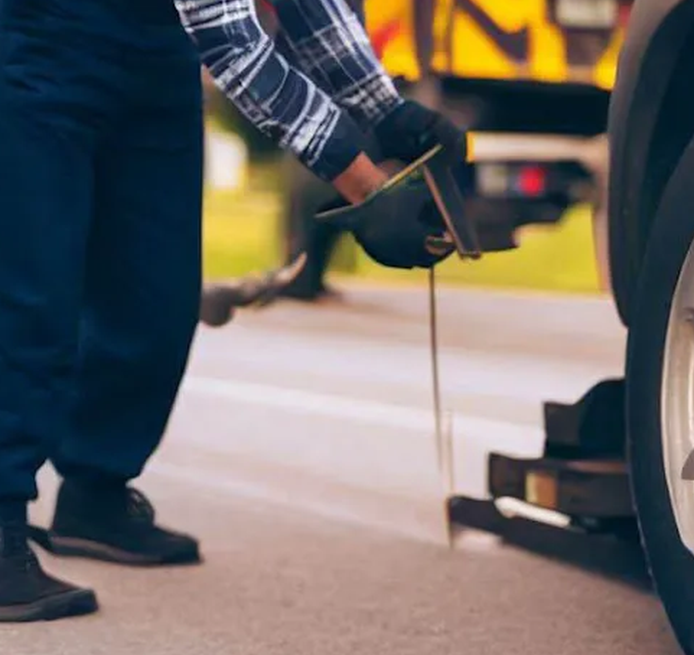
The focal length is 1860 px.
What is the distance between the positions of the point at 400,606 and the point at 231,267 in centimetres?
906

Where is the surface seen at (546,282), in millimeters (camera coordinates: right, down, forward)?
(1254, -286, 11713)

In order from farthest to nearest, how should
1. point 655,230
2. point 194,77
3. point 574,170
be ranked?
1. point 574,170
2. point 194,77
3. point 655,230

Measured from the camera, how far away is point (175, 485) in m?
4.85

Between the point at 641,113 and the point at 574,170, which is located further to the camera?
the point at 574,170

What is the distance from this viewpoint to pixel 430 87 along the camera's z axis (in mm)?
8731

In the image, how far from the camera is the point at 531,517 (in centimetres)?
390

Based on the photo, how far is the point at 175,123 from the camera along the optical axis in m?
3.73

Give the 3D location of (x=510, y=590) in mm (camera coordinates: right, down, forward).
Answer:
(320, 516, 3653)

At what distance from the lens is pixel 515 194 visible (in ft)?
30.4

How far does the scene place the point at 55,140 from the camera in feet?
11.4

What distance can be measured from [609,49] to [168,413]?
18.1ft

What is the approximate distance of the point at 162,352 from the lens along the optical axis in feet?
12.6

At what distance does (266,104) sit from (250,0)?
178 millimetres

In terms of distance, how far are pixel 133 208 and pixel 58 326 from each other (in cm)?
35

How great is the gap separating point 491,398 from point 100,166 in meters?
3.16

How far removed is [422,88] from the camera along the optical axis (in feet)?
28.4

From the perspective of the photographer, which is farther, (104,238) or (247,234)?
(247,234)

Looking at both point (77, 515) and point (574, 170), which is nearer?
point (77, 515)

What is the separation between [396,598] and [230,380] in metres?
3.55

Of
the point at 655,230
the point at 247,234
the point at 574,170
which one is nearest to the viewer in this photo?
the point at 655,230

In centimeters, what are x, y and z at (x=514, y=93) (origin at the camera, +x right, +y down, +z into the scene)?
(83, -116, 922)

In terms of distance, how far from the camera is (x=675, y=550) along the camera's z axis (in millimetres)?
2832
